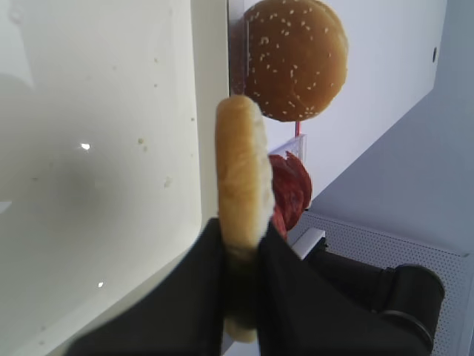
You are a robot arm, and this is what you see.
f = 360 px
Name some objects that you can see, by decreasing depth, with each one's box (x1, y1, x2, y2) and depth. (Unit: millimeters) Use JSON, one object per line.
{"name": "white cutting board", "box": [229, 0, 447, 198], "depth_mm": 802}
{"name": "sesame burger bun", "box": [244, 0, 348, 122], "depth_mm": 247}
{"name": "white cutting board", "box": [0, 0, 201, 356], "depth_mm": 207}

